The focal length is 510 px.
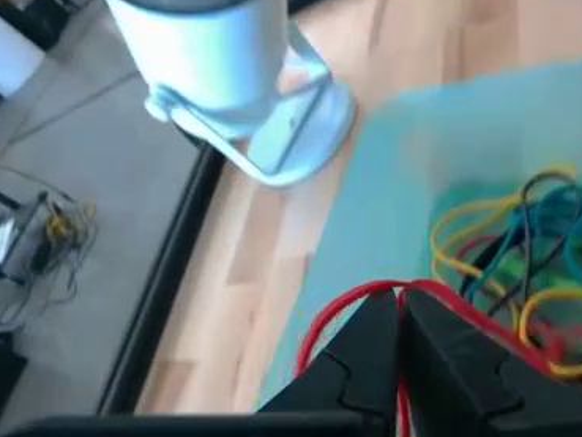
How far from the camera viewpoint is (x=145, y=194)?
2.551 meters

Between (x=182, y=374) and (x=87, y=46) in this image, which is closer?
(x=182, y=374)

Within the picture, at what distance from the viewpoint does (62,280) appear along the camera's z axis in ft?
8.509

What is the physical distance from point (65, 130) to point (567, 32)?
4073 mm

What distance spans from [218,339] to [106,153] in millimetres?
3038

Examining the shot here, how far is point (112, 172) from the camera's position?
294.9 centimetres

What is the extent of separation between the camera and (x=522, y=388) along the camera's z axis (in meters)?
0.061

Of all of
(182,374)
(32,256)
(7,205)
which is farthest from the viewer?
(7,205)

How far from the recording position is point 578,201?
21.1cm

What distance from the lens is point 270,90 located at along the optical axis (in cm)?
36.5

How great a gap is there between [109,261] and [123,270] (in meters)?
0.174

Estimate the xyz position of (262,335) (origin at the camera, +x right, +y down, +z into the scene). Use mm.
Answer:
(-17, 74, 327)

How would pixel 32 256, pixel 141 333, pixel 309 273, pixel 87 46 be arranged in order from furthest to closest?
pixel 87 46, pixel 32 256, pixel 141 333, pixel 309 273

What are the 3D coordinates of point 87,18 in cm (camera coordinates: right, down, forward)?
(-203.2, -202.3, 542.0)

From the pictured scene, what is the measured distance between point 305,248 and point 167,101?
12.9cm

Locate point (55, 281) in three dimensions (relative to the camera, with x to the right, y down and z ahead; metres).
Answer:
(-1.135, 0.309, 2.635)

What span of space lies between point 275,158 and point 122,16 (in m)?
0.155

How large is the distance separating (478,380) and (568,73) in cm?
18.5

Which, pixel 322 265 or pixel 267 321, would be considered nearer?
pixel 322 265

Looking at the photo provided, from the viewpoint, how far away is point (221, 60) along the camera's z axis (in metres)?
0.310

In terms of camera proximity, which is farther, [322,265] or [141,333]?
[141,333]

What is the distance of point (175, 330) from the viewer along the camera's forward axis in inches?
15.27

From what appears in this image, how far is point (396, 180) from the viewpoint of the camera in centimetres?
27.6
